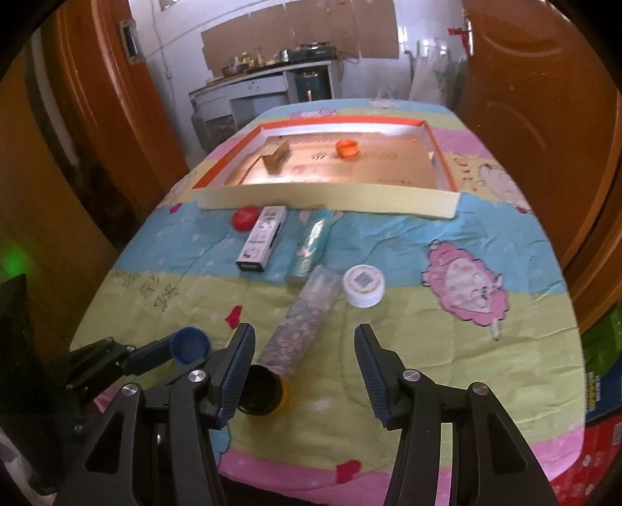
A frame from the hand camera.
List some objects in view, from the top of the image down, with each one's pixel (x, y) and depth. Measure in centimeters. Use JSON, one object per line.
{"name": "orange ring", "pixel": [347, 148], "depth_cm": 28.9}
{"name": "small brown box", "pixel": [272, 154], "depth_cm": 30.3}
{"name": "red ball", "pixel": [245, 219], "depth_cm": 23.7}
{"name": "teal box", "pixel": [310, 249], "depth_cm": 19.7}
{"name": "white and black box", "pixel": [256, 252], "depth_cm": 20.4}
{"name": "white round container", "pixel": [364, 285], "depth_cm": 16.2}

